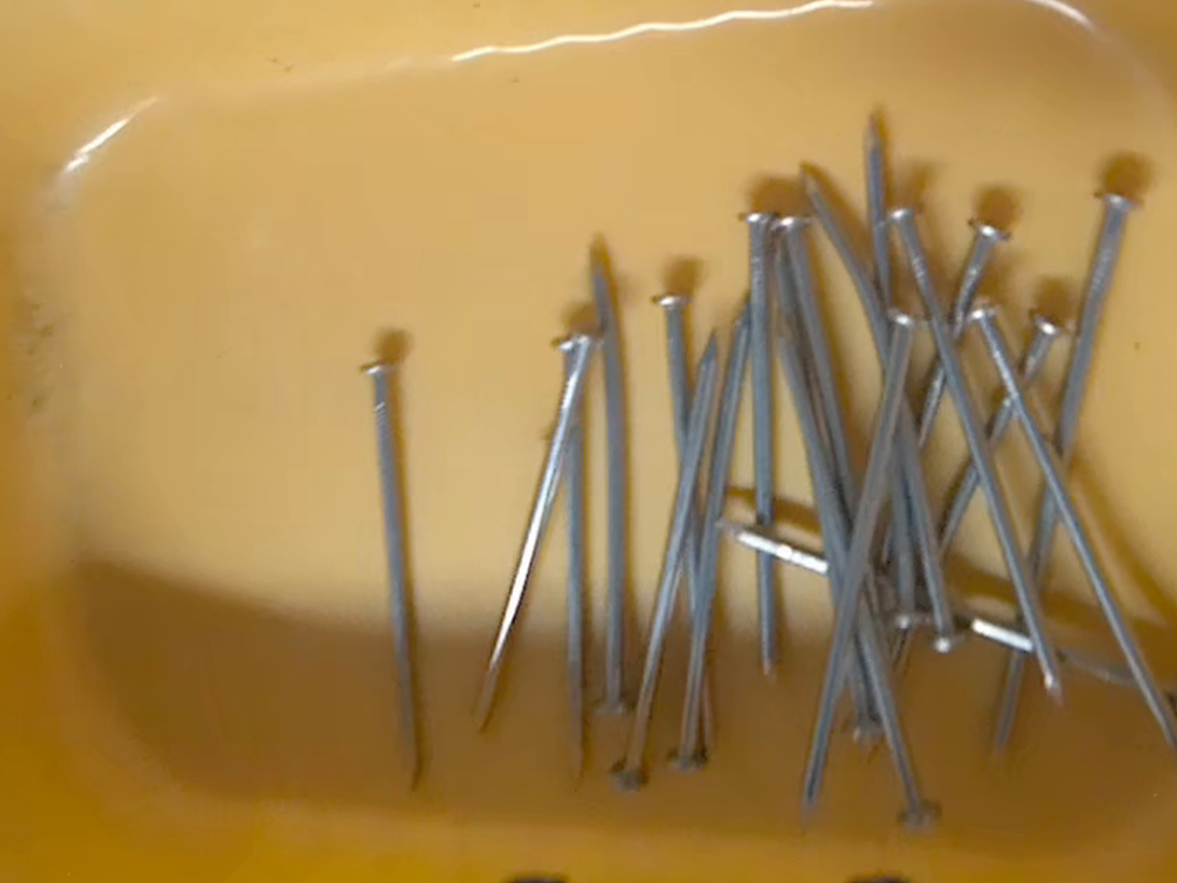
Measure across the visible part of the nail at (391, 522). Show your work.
Actual size ≈ 7.3 cm
Edge pixels: (379, 360), (412, 787)
Apparent size = √((412 − 379)² + (787 − 360)²) = 428 px
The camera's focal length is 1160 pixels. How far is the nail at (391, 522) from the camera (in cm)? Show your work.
Depth = focal length × actual size ÷ apparent size = 1160 × 7.3 ÷ 428 = 19.8 cm
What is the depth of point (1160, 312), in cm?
17.5
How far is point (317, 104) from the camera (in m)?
0.215
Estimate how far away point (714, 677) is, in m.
0.196
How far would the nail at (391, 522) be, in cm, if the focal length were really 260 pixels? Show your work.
Depth = focal length × actual size ÷ apparent size = 260 × 7.3 ÷ 428 = 4.4 cm
